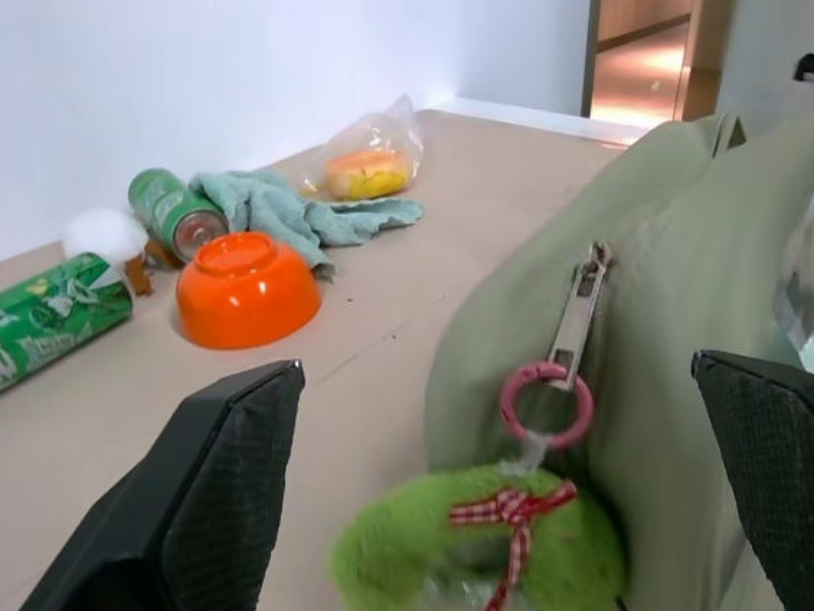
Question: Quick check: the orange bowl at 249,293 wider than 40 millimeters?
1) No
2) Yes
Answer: 2) Yes

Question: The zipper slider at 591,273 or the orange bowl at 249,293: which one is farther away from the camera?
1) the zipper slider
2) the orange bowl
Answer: 2) the orange bowl

